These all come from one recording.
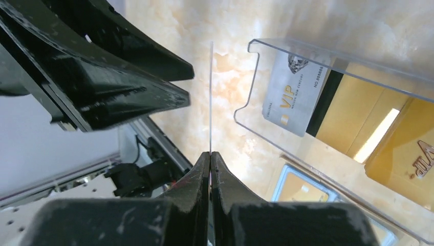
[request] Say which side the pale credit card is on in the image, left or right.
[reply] right
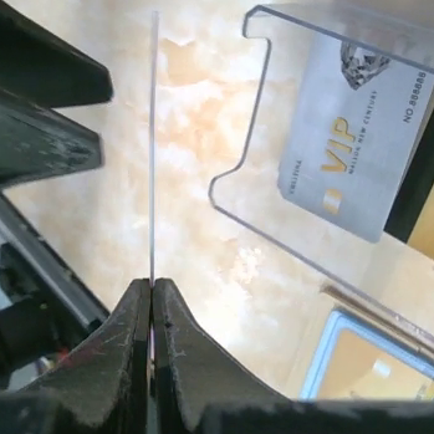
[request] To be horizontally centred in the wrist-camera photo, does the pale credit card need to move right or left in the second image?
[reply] left
